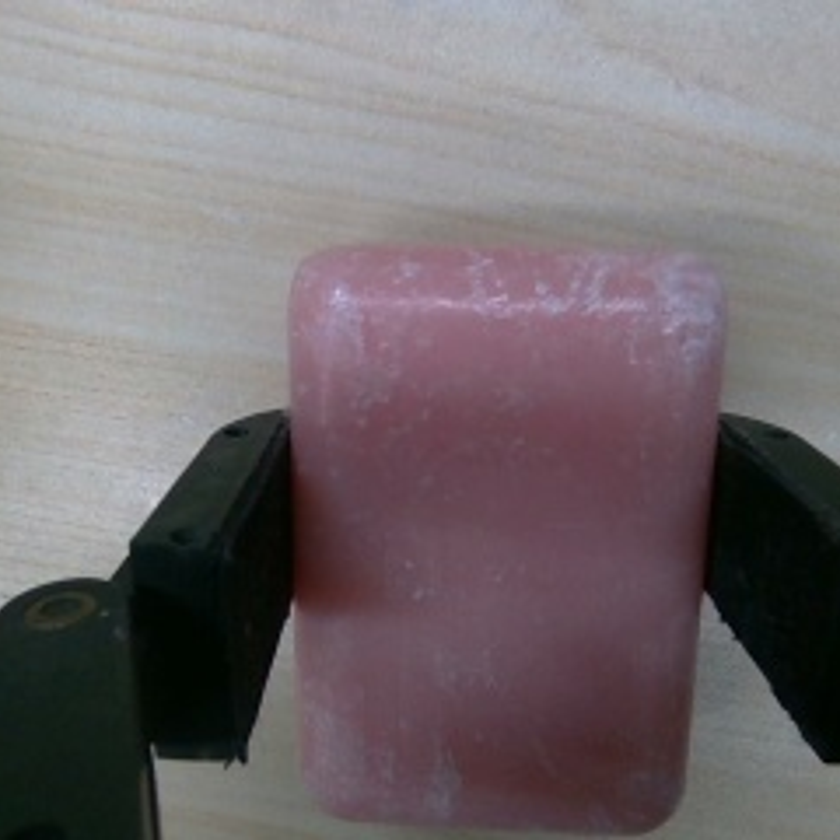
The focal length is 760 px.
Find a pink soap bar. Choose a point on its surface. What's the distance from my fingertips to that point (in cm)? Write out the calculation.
Where the fingertips would meet: at (489, 463), depth ≈ 11.2 cm
Pink soap bar: at (505, 372), depth ≈ 7.6 cm
Forward = object depth − fingertip depth = 7.6 − 11.2 = -3.6 cm
Right of the fingertips ≈ -0.1 cm
Down from the fingertips ≈ -1.1 cm
Distance = √(forward² + right² + down²) = √((-3.6)² + (-0.1)² + (-1.1)²) = 3.8 cm
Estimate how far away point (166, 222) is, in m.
0.117
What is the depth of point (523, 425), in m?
0.077
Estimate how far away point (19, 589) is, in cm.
13.0
